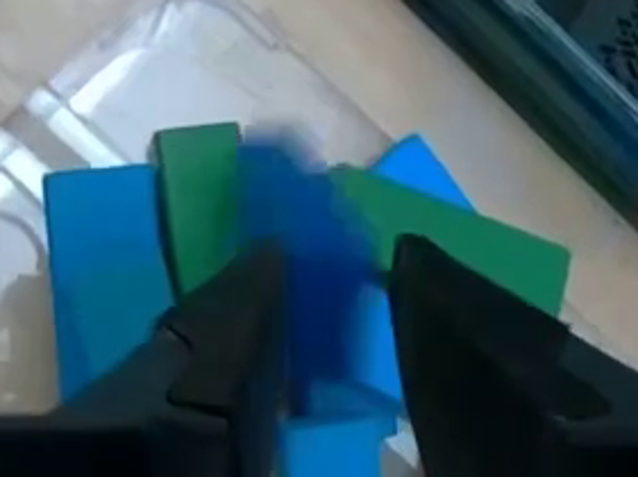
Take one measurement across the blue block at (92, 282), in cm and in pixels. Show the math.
Actual size ≈ 2.9 cm
Edges: (53, 286), (166, 276)
Size in pixels = sqrt((166 - 53)^2 + (286 - 276)^2) = 113 px
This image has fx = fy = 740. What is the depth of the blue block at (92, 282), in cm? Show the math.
Distance = focal length * actual size / size in pixels = 740 * 2.9 / 113 = 19.0 cm
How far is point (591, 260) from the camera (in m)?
0.247
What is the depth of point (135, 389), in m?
0.062
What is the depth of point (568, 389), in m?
0.063
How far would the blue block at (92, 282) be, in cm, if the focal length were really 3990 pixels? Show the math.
Distance = focal length * actual size / size in pixels = 3990 * 2.9 / 113 = 102.4 cm
